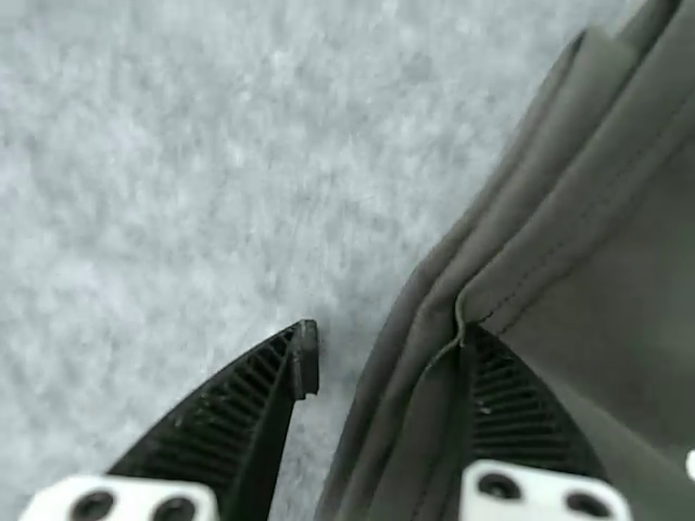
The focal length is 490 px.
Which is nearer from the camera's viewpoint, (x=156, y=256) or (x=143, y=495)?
(x=143, y=495)

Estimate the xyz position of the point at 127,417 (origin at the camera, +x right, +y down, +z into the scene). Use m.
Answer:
(-0.059, 0.047, 0.142)

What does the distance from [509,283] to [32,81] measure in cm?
12.9

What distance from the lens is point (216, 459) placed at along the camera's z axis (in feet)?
0.276

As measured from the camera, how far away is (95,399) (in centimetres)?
14.2

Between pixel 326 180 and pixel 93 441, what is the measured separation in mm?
102

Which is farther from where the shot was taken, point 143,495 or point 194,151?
point 194,151

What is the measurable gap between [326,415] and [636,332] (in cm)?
8.3

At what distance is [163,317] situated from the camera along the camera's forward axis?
0.136 m

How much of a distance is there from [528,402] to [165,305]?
94 mm

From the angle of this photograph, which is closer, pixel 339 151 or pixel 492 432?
pixel 492 432

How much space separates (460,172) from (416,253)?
24 millimetres

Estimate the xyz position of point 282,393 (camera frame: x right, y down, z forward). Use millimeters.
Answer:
(-12, 31, 110)

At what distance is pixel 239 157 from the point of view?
0.127 meters

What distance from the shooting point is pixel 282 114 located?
125 millimetres

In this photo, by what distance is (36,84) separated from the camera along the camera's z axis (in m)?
0.125

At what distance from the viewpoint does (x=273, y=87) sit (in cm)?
12.3

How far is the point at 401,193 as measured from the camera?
128mm

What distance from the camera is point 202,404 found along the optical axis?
0.097m

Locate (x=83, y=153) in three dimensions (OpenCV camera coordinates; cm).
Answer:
(-6.5, -2.6, 12.8)

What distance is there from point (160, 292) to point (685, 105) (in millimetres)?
135
